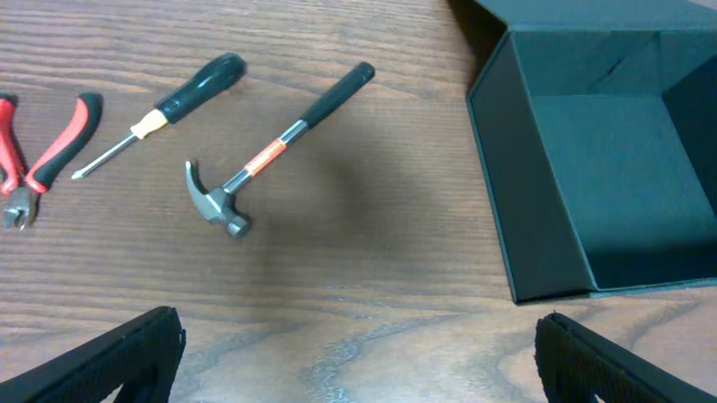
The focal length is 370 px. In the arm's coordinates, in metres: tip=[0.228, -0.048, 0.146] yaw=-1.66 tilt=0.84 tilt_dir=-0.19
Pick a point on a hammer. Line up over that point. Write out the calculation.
Hammer: at (213, 202)
Spot straight below the gripper: (331, 339)
Offset right in the image ≈ -0.086 m
Offset up in the image ≈ 0.089 m
Image right, in the arm's axes = (cos(yaw), sin(yaw)) = (cos(-1.66), sin(-1.66)) = (-0.089, -0.996)
Image up, in the arm's axes = (-sin(yaw), cos(yaw)) = (0.996, -0.089)
Move = offset right × image right + offset up × image up = -0.086 × (-0.089, -0.996) + 0.089 × (0.996, -0.089) = (0.096, 0.078) m
New position = tip + move = (0.228, -0.048) + (0.096, 0.078) = (0.324, 0.030) m
Distance to move = √(0.096² + 0.078²) = 0.124 m
Lined up already (within 0.02 m)? 0.124 ≥ 0.02, so no
